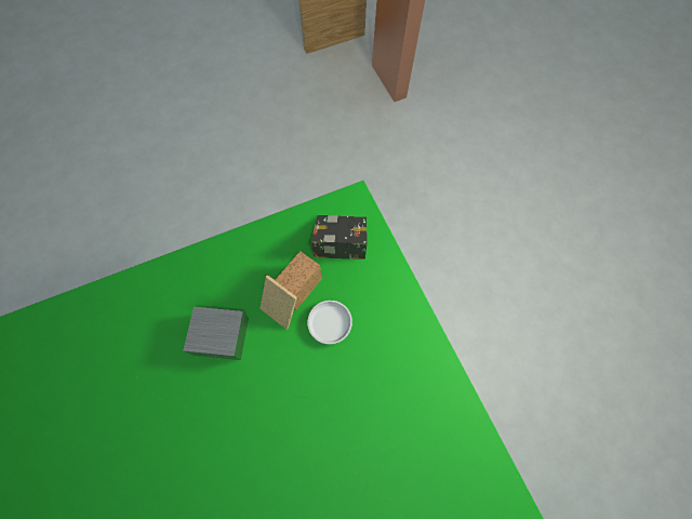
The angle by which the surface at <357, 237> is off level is 38 degrees.
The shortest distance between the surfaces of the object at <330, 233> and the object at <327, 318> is 9 cm.
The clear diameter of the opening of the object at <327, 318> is 7 cm.
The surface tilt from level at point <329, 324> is 0 degrees.
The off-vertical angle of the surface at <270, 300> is 24 degrees.
